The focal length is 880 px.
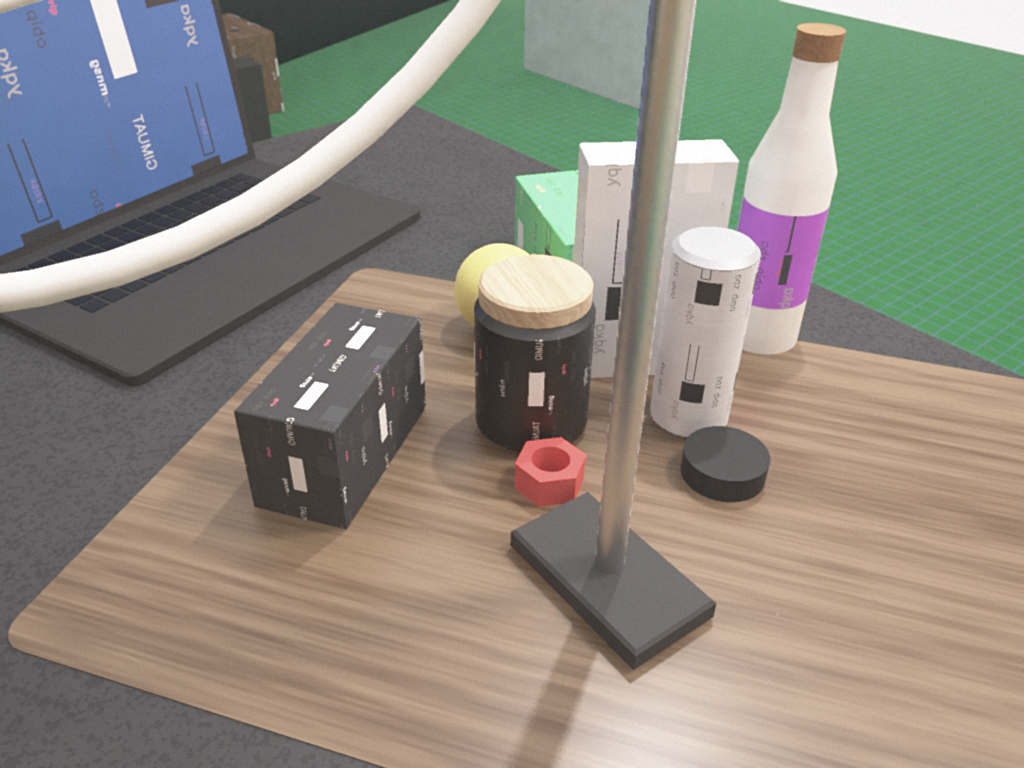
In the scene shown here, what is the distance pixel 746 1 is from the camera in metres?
5.160

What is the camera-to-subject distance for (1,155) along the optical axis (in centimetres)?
73.0

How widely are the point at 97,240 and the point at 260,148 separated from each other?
27.5cm

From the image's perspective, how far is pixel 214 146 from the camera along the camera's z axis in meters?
0.907

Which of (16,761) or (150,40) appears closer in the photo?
(16,761)

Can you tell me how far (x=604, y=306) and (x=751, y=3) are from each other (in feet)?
16.970

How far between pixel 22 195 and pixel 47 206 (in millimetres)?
24

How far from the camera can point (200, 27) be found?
0.861 meters

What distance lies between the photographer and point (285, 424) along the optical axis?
0.483 metres

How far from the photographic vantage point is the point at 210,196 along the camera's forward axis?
2.855 ft

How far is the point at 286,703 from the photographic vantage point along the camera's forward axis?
42.4 cm

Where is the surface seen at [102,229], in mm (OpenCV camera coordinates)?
(-377, -142, 810)

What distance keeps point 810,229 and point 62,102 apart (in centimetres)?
63.1

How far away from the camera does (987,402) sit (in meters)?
0.629

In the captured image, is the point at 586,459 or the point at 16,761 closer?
the point at 16,761

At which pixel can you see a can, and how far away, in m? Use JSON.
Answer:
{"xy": [703, 328], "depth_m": 0.536}

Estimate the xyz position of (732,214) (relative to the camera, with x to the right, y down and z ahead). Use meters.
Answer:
(0.694, -0.533, 2.771)

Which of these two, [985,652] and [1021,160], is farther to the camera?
[1021,160]

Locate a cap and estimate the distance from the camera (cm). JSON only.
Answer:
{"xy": [725, 464], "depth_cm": 54.4}
